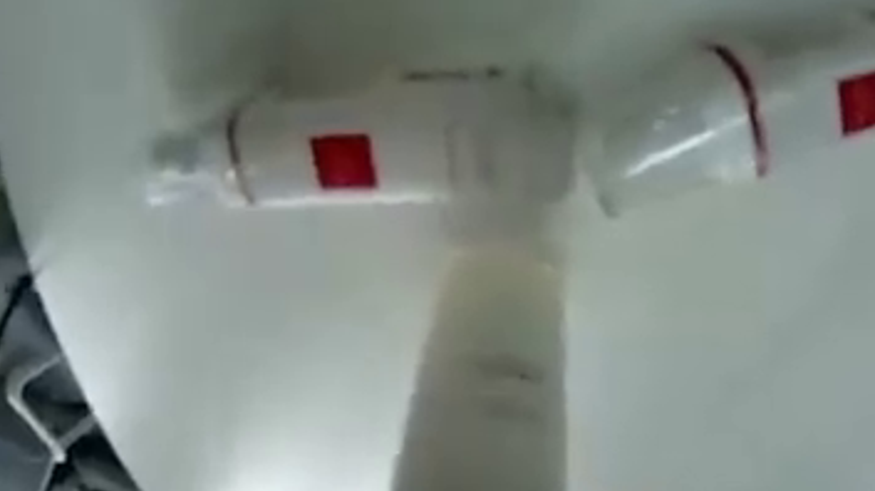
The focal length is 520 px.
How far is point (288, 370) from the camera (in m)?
0.216
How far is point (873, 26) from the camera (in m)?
0.077
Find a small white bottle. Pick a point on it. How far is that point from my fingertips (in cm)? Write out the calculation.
Where the fingertips would meet: at (517, 490), depth ~ 12.8 cm
Small white bottle: at (439, 132), depth ~ 11.3 cm
Forward = object depth - fingertip depth = 11.3 - 12.8 = -1.5 cm
Right of the fingertips ~ -1.9 cm
Down from the fingertips ~ -8.8 cm
Distance = sqrt(forward**2 + right**2 + down**2) = sqrt((-1.5)**2 + (-1.9)**2 + (-8.8)**2) = 9.1 cm
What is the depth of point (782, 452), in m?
0.225
